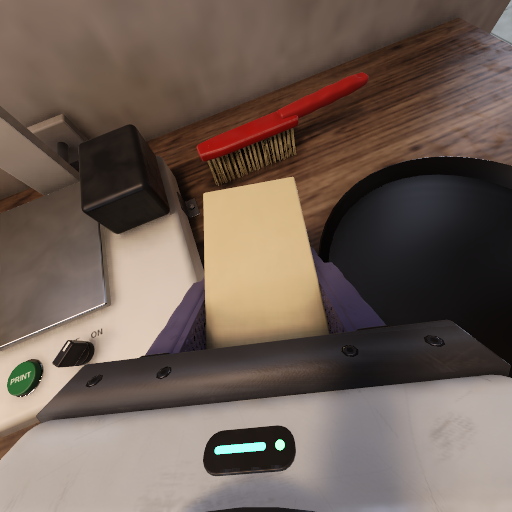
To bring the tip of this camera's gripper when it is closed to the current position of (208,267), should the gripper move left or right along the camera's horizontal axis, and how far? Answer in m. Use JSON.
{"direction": "left", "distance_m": 0.038}

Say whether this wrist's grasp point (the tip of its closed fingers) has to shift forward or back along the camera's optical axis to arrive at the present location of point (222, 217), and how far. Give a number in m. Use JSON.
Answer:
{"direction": "back", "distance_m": 0.050}

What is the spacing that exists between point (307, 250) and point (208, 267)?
0.211 ft

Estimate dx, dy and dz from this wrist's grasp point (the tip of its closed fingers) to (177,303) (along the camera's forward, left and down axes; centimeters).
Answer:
(3.8, 9.4, 4.4)

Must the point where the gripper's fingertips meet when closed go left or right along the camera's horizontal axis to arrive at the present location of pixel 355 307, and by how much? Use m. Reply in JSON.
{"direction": "right", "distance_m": 0.039}

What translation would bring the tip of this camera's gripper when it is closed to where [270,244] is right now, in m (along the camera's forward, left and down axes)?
(-0.063, -0.003, -0.016)

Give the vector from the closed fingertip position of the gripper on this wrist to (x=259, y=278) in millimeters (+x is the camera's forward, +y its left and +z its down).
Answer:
(-71, 5, 5)

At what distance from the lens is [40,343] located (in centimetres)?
25.0

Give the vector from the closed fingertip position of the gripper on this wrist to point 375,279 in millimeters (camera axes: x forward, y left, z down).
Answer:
(72, -144, 21)

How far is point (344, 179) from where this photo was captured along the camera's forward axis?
1.155 ft

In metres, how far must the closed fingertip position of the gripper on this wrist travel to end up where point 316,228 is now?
0.15

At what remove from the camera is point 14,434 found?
27.2 centimetres

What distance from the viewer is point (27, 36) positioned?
0.29 meters

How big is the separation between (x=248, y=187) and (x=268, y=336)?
0.10 metres

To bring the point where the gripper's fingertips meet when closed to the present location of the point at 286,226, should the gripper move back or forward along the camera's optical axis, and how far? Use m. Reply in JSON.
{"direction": "back", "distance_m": 0.060}

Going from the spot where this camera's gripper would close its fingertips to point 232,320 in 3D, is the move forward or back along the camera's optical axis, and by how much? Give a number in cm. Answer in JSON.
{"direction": "back", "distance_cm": 7.9}

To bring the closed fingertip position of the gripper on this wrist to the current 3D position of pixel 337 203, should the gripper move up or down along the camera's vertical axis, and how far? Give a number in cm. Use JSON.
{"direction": "up", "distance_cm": 8.2}

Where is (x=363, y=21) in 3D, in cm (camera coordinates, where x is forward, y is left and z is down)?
(41.6, -20.2, -44.0)

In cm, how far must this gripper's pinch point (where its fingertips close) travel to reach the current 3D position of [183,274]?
10.5
